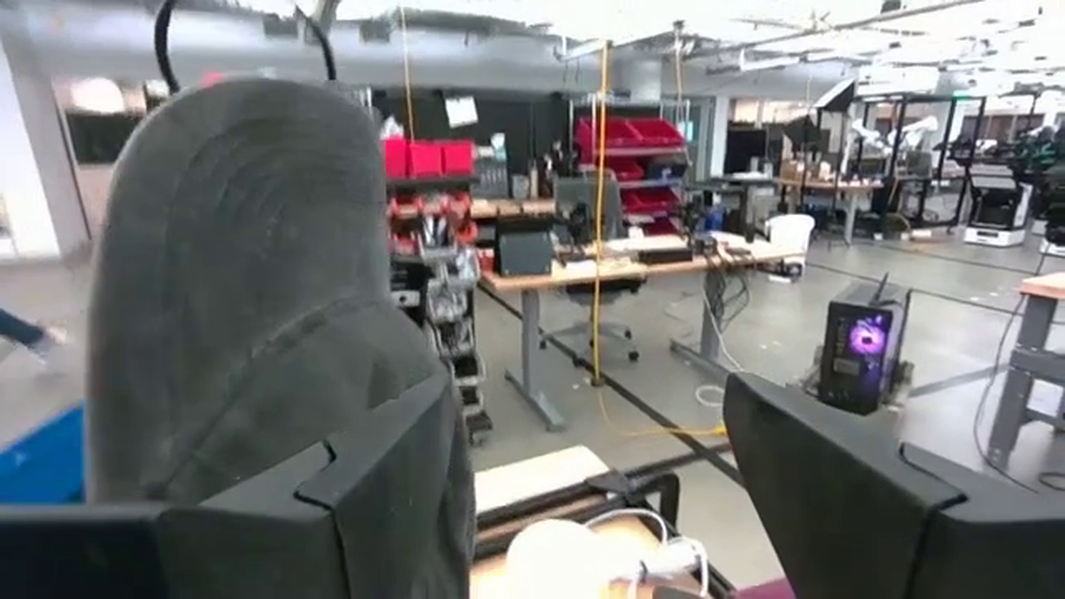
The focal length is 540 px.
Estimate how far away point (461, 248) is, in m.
2.31
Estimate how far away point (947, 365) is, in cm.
338.8
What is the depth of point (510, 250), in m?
2.41
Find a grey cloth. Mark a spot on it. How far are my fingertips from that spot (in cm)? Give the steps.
Where the fingertips would meet: at (586, 395), depth ≈ 10.9 cm
Grey cloth: at (253, 341), depth ≈ 15.0 cm
Ahead = object depth - fingertip depth = 15.0 - 10.9 = 4.1 cm
Right of the fingertips ≈ -9.0 cm
Down from the fingertips ≈ -0.8 cm
Straight-line distance = √(ahead² + right² + down²) = √(4.1² + (-9.0)² + (-0.8)²) = 9.9 cm
